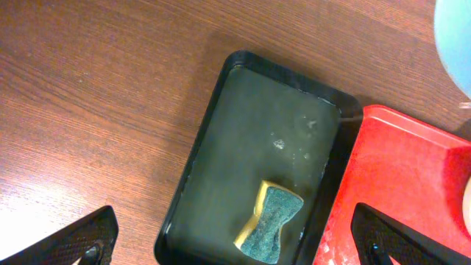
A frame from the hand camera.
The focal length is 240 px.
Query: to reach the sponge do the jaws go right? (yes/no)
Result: yes
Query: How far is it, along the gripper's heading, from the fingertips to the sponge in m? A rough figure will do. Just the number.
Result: 0.16
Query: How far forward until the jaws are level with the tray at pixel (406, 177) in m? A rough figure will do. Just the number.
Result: 0.22
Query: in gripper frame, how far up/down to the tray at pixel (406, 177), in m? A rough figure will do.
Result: 0.14 down
